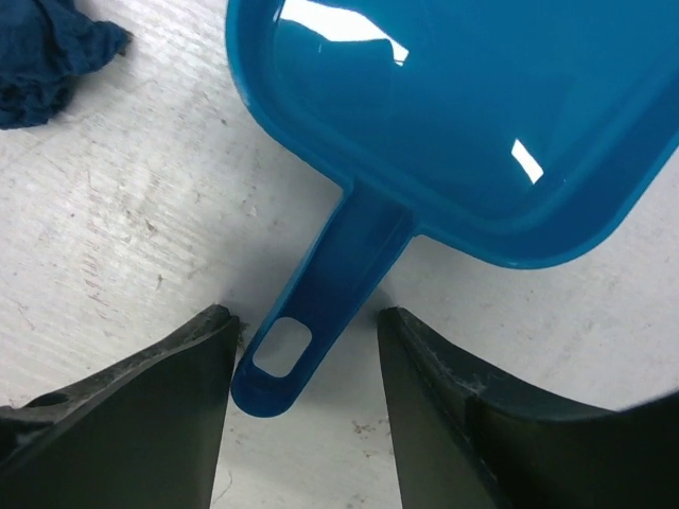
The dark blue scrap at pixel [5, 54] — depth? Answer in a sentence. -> The depth is 9.5 cm.
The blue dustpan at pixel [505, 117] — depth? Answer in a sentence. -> The depth is 13.7 cm.
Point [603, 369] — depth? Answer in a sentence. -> The depth is 16.5 cm.
